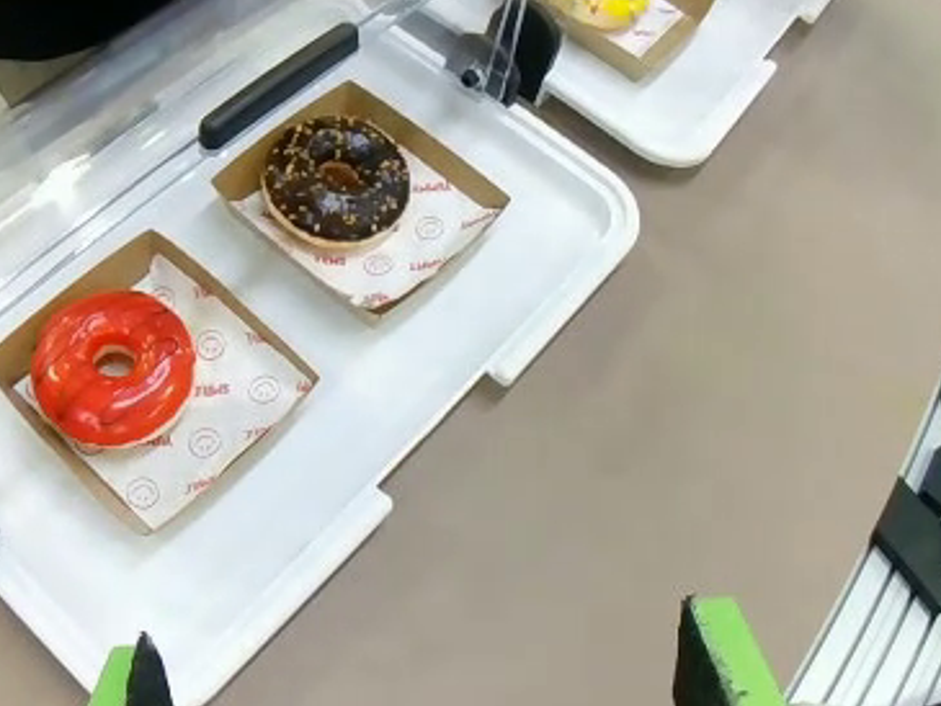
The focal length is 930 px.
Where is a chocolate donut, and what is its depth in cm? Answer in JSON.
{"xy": [336, 176], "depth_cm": 57.0}
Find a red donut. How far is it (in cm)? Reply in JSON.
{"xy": [96, 405], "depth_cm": 48.1}
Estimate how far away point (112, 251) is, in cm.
56.8
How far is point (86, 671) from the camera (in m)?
0.434
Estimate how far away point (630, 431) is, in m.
0.551
